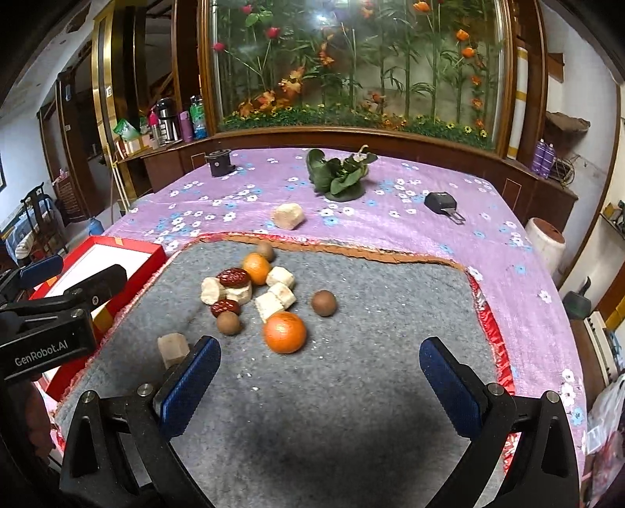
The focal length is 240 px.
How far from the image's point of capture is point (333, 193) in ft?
1.328

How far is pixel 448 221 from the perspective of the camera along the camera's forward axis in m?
0.364

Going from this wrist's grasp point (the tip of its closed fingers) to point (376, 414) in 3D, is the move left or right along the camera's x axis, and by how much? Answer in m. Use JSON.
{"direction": "right", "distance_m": 0.042}

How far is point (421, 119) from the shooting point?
1079 millimetres

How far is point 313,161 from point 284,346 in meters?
0.351

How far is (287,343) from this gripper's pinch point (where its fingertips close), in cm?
5.7

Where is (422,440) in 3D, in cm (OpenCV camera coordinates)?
(7.6, 12.6, 13.1)

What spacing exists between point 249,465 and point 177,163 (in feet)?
5.643

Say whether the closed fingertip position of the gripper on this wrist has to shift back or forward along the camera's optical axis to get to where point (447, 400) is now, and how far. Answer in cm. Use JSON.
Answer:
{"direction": "back", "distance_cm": 5.4}

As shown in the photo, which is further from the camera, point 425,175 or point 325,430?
point 425,175

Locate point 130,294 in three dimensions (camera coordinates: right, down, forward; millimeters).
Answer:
(-232, 32, 229)

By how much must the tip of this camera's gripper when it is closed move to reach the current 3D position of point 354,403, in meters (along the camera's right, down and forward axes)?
(0.026, 0.065, 0.030)

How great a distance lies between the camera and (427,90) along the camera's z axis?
3.184ft

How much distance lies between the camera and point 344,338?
0.672 feet

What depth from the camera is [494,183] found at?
1.078 m

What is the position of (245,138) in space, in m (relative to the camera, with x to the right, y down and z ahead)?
(-0.455, -0.813, 1.294)

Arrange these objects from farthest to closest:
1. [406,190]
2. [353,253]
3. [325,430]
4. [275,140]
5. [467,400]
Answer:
[275,140] → [406,190] → [353,253] → [325,430] → [467,400]

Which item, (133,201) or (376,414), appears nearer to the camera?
(376,414)

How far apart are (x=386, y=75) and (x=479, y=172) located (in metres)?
0.761

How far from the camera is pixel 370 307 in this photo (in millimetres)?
229

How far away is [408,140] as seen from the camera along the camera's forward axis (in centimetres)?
110.0

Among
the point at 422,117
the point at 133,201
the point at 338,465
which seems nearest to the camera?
the point at 338,465

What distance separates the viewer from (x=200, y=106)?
116.7cm

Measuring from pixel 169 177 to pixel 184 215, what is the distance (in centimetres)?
140.9

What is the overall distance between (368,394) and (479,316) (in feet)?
0.463

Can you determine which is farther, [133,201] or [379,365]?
[133,201]

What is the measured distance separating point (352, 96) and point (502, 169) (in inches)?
37.97
